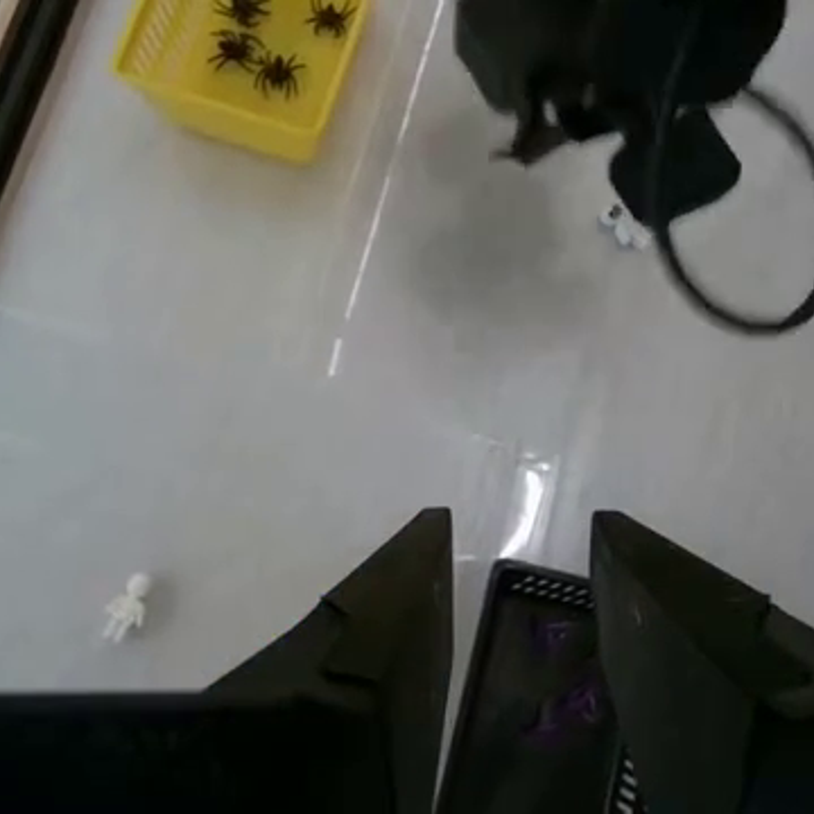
An instruction says 'move ___ from the black spider at x=279, y=68 to reach the small white skeleton at x=127, y=609' in the camera's view. Which word would make it wrong, left or right?
Answer:
right
Would a leftward swipe starting at the small white skeleton at x=127, y=609, as seen by the camera, head toward the black spider at x=279, y=68?
Answer:
no
Scanning upward from the bottom edge of the image, which of the black spider at x=279, y=68 or the small white skeleton at x=127, y=609 do you hit last?
Answer:
the black spider
If the yellow basket at x=283, y=136 were knocked straight sideways toward the farther of the photo's left and right edges, which edge would it head for, left or right?
Answer:
right
If you read the image row by row starting at the bottom edge, which of the black spider at x=279, y=68 or the small white skeleton at x=127, y=609 comes up first?
Answer:
the small white skeleton
